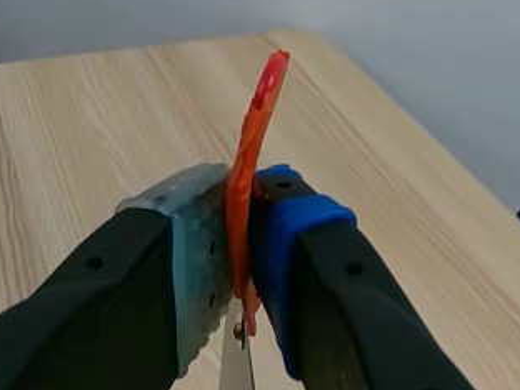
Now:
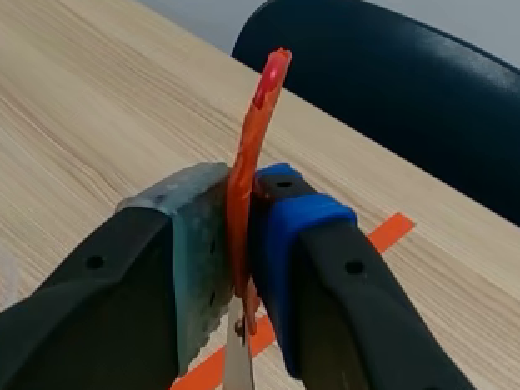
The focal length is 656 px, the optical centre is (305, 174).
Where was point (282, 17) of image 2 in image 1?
out of view
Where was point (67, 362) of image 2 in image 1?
on the gripper
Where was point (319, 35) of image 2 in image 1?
out of view
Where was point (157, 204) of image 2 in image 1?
on the gripper
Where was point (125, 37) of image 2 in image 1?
[401, 165]
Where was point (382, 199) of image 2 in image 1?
out of view
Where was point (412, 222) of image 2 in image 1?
out of view
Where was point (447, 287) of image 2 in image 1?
out of view
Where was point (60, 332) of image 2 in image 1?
on the gripper
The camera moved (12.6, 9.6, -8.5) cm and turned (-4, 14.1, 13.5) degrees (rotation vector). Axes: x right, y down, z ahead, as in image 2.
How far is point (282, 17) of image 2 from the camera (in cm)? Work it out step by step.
In image 1: out of view, so can't triangulate
Depth ≈ 69.4 cm
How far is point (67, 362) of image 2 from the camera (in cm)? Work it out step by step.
In image 1: it moves with the camera, so can't triangulate
Depth ≈ 7.2 cm
